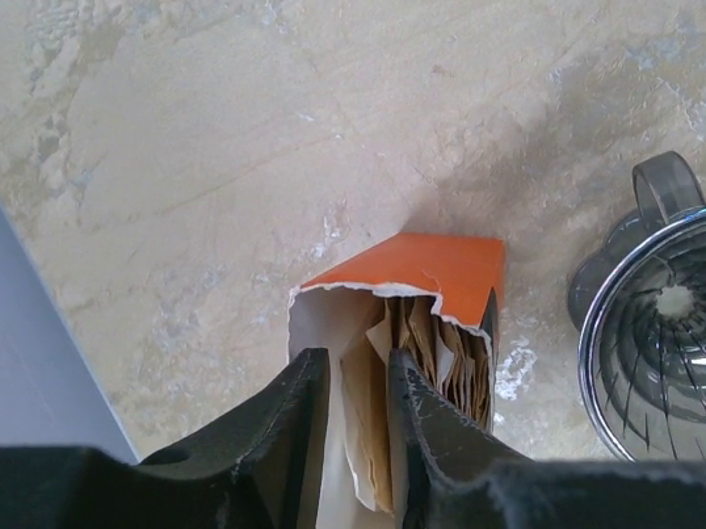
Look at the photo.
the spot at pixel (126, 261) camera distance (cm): 32.0
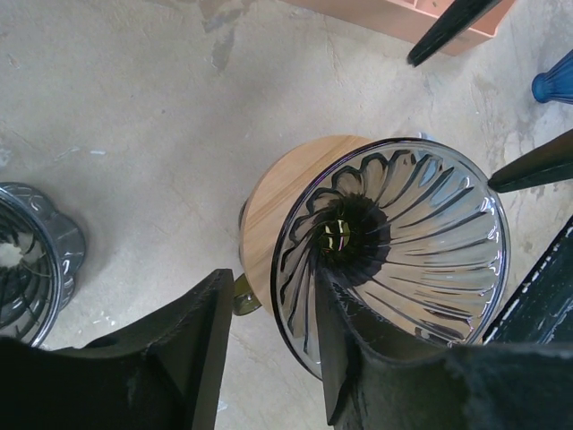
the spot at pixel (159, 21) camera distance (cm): 24.9
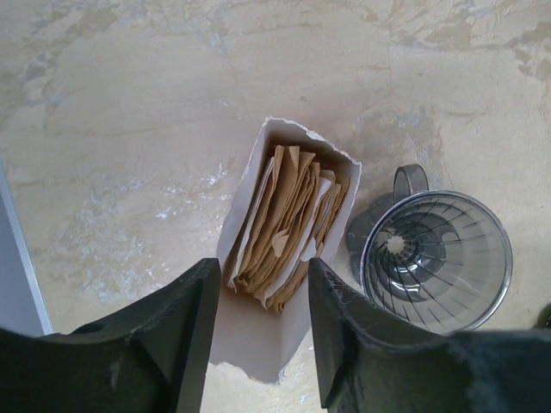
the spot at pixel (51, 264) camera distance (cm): 31.1
